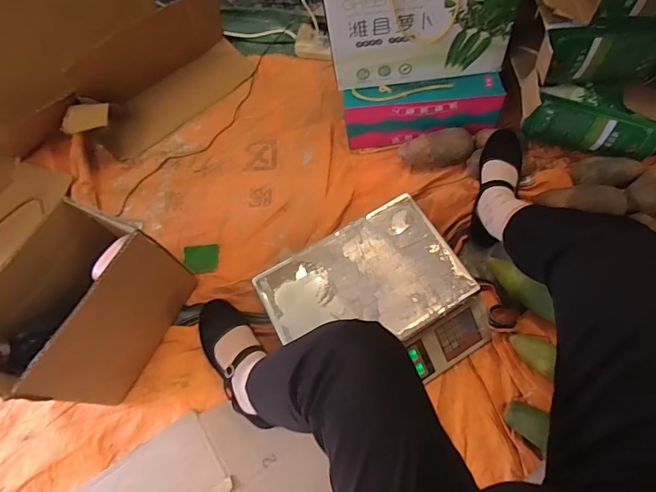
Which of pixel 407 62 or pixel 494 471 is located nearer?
pixel 494 471

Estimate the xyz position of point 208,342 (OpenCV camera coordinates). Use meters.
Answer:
(-0.209, 0.170, 0.824)

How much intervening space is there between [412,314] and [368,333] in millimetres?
314

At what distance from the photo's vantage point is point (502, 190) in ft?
2.552

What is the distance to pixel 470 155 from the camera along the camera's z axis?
91.9 cm

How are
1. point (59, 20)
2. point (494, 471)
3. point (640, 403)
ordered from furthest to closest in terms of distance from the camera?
point (59, 20), point (494, 471), point (640, 403)

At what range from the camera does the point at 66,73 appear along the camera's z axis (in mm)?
1037

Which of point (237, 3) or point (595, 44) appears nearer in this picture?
point (595, 44)

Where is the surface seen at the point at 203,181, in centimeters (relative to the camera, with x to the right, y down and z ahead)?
(-28.7, -15.2, 104.8)

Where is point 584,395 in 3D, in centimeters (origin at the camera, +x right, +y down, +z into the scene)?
(27.4, 15.8, 45.8)

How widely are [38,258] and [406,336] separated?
60.4 cm

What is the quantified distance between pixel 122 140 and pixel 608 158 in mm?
1120

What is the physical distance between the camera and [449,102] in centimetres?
88.7

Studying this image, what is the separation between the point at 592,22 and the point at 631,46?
0.139 m

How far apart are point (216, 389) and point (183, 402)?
2.54 inches

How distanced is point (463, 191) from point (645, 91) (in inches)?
16.78

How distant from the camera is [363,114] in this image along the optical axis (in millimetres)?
922

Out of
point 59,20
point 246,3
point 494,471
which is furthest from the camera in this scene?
point 246,3

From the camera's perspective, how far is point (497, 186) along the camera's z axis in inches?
31.29

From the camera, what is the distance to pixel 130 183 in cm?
105.9

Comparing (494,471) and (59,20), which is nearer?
(494,471)

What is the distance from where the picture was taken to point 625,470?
419mm

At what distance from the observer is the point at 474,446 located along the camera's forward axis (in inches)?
29.44
